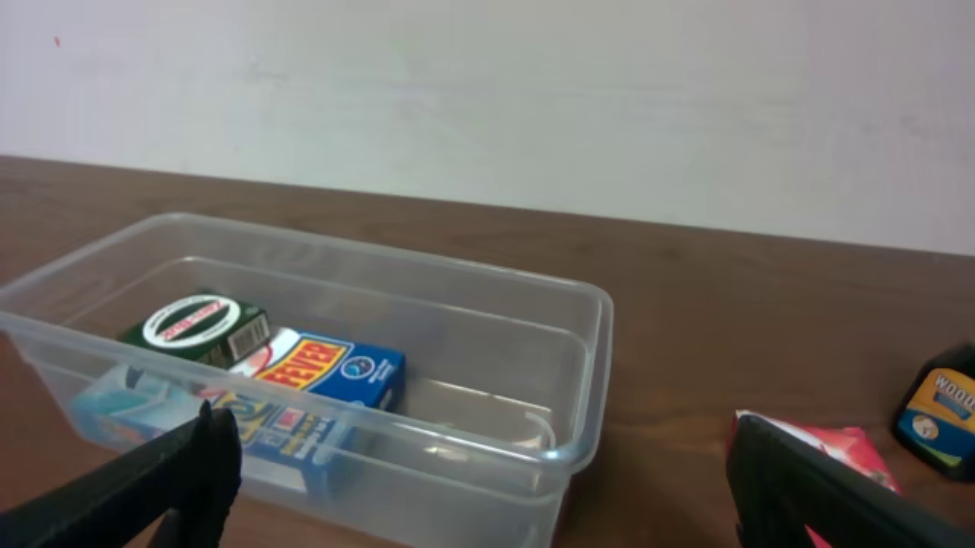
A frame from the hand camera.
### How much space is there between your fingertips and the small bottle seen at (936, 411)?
33.9 centimeters

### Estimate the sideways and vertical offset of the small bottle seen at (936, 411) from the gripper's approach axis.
26.9 centimeters to the right, then 12.6 centimeters down

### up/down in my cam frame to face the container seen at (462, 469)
down

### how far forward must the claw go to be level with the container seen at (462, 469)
7.5 centimeters

